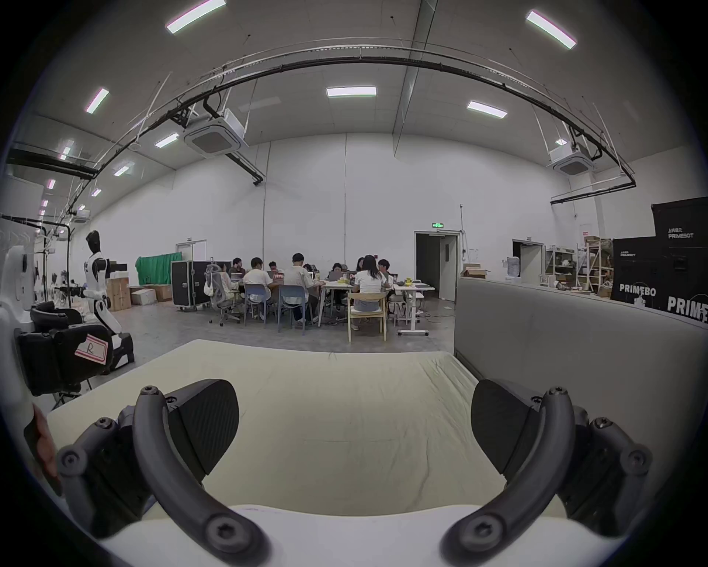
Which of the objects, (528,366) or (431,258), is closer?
(528,366)

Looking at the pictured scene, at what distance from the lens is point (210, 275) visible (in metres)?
3.22

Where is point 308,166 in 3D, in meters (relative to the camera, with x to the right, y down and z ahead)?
(-1.414, -3.679, 5.842)

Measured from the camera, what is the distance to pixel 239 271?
4.60 metres

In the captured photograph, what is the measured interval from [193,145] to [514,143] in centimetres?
913.7

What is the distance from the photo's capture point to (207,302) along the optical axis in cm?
481.8

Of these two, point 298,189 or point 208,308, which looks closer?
point 208,308

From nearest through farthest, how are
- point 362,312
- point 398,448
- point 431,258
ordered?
1. point 398,448
2. point 362,312
3. point 431,258

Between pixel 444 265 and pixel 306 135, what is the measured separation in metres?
6.38

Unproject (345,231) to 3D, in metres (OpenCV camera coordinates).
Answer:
(-0.249, -1.524, 5.985)

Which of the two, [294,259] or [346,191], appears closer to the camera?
[294,259]

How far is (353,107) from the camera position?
174.54 inches

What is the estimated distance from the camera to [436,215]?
5894 millimetres

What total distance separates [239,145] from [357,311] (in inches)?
140.65

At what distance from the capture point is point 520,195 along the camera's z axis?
18.755ft

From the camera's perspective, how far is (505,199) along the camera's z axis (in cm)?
576.0

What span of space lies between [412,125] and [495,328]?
266.80 inches

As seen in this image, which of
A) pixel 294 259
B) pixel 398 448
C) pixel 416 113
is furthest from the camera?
pixel 416 113

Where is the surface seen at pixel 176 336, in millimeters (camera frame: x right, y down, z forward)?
(-2961, 869, 2623)

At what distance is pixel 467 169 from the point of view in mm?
5715

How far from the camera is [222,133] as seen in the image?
7.816 feet

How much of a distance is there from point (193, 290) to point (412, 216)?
20.919 ft

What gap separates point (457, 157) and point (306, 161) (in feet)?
16.31
